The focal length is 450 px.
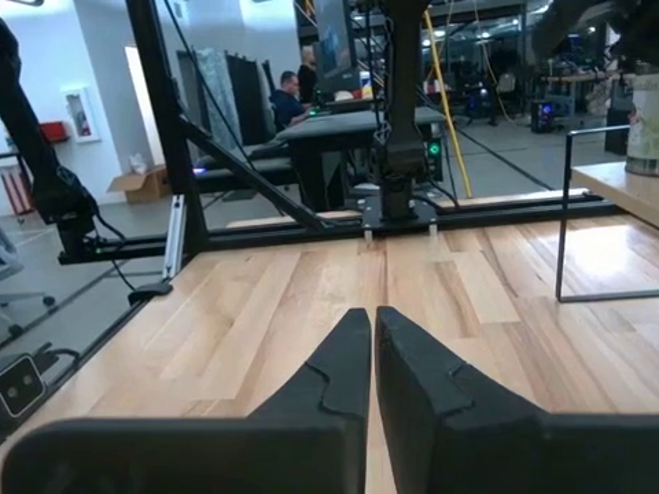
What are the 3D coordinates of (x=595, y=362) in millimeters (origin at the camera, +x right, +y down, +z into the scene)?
(227, 99, 376)

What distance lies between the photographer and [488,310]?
0.483 meters

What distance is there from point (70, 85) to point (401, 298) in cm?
545.4

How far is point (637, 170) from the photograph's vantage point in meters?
0.375

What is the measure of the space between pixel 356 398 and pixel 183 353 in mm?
461

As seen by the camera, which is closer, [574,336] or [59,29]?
[574,336]

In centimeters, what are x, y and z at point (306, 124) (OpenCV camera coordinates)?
(-6.9, -37.5, 135.9)

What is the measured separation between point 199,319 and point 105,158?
5.191m

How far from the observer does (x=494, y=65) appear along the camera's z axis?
475.1 centimetres

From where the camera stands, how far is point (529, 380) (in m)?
0.367

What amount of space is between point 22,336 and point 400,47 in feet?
8.667

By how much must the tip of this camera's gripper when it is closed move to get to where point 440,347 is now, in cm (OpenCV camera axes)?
(0.9, -0.1, -2.9)

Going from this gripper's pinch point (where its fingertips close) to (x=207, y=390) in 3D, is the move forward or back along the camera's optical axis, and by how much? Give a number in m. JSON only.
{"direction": "forward", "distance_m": 0.303}

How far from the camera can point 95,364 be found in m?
0.486

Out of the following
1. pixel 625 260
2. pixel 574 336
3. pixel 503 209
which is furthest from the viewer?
pixel 503 209

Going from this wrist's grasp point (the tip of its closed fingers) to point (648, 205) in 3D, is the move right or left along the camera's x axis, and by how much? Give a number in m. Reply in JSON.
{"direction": "right", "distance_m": 0.210}

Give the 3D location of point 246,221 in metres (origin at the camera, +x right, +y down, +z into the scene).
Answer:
(-0.167, -0.051, 0.896)

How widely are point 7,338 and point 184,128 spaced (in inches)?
93.57

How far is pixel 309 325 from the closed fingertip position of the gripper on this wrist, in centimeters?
40.0

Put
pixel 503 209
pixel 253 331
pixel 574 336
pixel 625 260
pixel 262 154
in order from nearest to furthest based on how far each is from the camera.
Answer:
pixel 574 336 < pixel 253 331 < pixel 625 260 < pixel 503 209 < pixel 262 154

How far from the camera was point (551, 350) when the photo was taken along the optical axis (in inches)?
15.77

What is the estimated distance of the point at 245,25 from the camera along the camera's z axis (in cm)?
462.5

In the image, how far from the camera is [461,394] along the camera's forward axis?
6.4 cm

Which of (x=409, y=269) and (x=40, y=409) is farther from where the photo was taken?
(x=409, y=269)

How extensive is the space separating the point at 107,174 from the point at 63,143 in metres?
0.551

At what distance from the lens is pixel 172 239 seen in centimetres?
73.7
